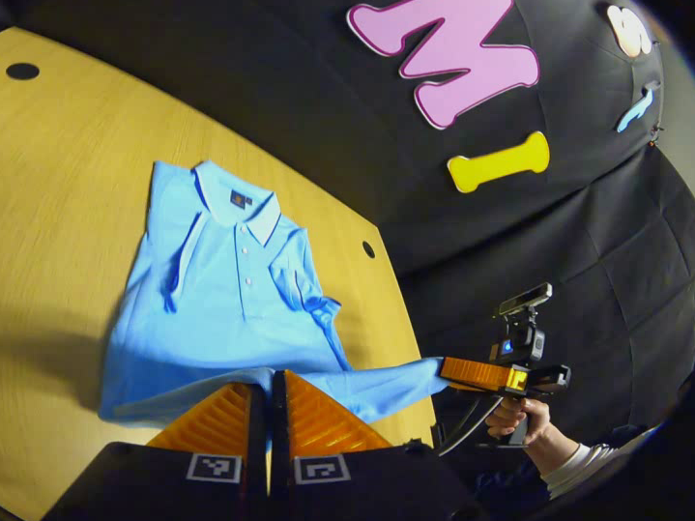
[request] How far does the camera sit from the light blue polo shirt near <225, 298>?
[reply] 13.0 inches
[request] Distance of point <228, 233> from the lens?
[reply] 15.2 inches
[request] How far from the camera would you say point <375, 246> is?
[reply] 34.1 inches
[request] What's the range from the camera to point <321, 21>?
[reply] 11.5 inches
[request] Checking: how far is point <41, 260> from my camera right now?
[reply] 6.4 inches
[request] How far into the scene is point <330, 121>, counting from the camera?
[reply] 19.5 inches
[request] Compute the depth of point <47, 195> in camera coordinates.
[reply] 7.2 inches
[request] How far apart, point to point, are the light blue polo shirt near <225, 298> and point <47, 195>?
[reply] 9.3 inches
